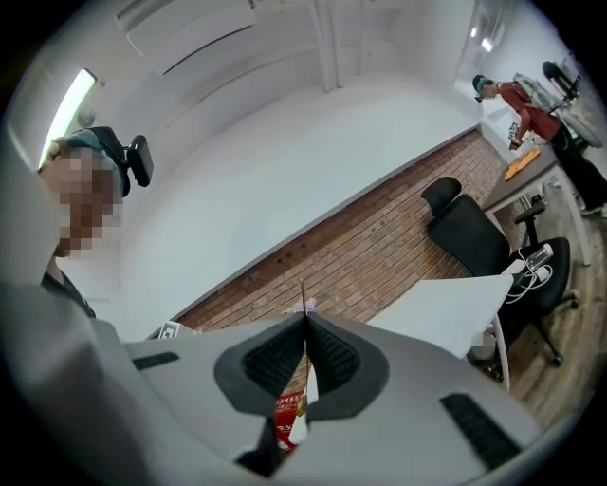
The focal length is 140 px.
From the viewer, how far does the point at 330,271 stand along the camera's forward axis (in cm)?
91.4

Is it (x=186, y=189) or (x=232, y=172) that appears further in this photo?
(x=186, y=189)

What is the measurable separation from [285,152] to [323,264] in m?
0.940

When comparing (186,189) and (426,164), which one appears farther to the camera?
(186,189)

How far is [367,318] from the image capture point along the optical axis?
2.609 ft

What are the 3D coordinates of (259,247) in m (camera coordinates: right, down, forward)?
(-0.290, 0.027, 0.885)

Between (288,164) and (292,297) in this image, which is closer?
(292,297)

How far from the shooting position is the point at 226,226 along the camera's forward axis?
0.972 meters

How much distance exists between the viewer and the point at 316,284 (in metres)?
0.910

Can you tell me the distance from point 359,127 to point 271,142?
79.9 cm

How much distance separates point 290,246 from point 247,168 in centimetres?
77.0

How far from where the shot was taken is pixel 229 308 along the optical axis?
3.171 ft

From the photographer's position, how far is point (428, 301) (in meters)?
0.527

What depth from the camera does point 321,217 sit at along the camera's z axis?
90.6cm

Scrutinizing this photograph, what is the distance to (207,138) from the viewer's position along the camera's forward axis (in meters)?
1.360

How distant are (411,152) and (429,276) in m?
0.955

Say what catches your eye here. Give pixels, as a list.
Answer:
- handle (304, 305)

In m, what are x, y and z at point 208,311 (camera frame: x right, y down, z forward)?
(-0.803, 0.570, 0.991)
